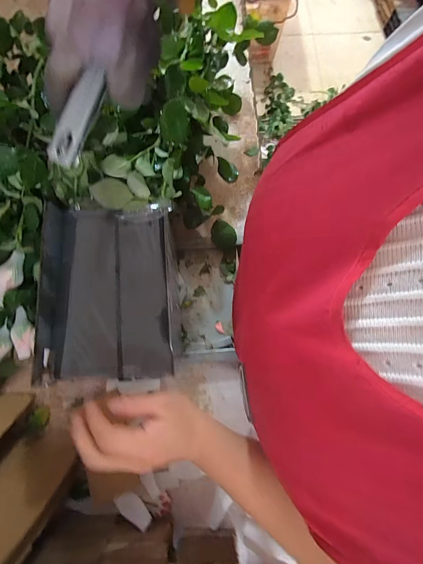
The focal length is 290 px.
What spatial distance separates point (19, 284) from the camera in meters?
0.452

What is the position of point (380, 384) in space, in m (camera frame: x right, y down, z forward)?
(0.080, 0.049, 0.136)

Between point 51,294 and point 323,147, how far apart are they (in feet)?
1.087

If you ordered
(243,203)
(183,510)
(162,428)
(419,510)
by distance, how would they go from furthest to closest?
(243,203) > (183,510) > (162,428) > (419,510)

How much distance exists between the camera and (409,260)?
5.64 inches

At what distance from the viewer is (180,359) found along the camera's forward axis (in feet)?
1.562

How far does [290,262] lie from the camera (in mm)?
188

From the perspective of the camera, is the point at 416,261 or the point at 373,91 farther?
the point at 373,91

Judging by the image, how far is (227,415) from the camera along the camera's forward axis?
485mm

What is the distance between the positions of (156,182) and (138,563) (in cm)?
50.4

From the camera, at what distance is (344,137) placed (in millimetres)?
176

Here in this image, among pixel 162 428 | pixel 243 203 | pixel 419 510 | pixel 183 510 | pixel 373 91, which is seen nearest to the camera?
pixel 419 510

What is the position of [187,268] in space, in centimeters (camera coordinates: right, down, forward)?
(-4.5, -2.5, 53.7)

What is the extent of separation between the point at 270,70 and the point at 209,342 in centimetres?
183.8

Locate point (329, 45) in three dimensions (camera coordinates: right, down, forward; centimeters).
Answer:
(70.8, -142.5, 172.3)

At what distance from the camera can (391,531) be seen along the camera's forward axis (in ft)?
0.466

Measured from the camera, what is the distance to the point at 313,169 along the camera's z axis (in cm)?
19.0

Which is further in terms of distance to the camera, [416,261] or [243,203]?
[243,203]

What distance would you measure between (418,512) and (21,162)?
20.44 inches

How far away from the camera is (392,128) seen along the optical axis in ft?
0.506

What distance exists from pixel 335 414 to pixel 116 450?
0.652 ft

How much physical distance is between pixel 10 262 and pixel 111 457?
1.159 ft

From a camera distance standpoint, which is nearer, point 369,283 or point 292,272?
point 369,283
